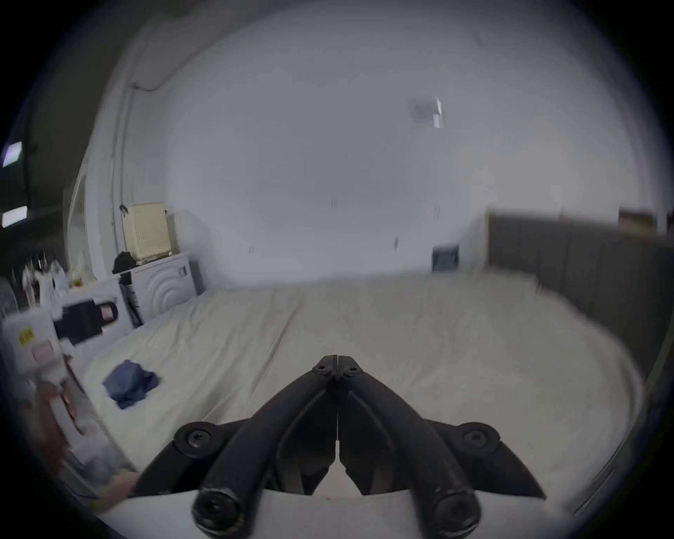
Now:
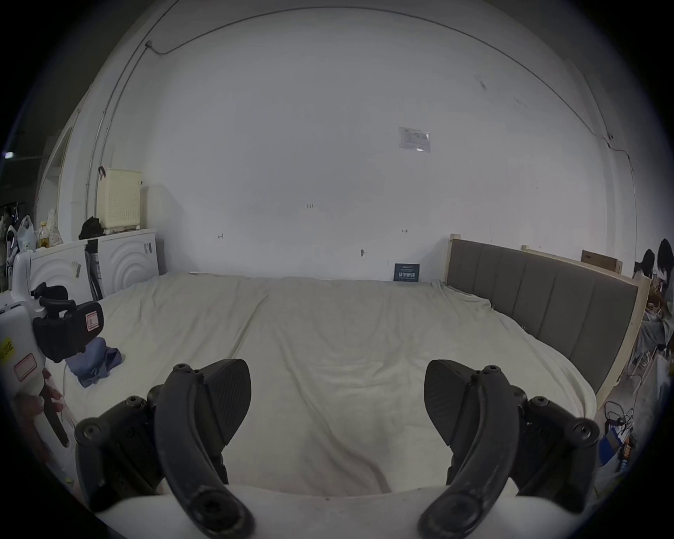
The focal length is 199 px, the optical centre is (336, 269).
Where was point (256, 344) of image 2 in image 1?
[290, 356]
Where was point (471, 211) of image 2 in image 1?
[502, 181]
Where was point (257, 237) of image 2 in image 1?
[287, 244]
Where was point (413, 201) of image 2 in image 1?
[439, 180]
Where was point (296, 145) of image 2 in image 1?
[307, 146]
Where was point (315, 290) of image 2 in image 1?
[350, 291]
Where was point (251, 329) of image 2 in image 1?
[285, 341]
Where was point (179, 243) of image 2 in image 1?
[212, 262]
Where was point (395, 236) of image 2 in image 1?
[427, 221]
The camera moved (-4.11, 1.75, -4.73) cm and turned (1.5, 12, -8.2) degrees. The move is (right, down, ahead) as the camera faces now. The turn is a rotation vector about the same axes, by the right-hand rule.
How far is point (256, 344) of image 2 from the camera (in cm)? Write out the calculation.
In image 1: (290, 356)
Lens distortion: too large to triangulate
Depth by eye ~ 51.7 cm
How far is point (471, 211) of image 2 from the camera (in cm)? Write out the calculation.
In image 1: (502, 181)
Lens distortion: too large to triangulate
Depth by eye ~ 118.7 cm
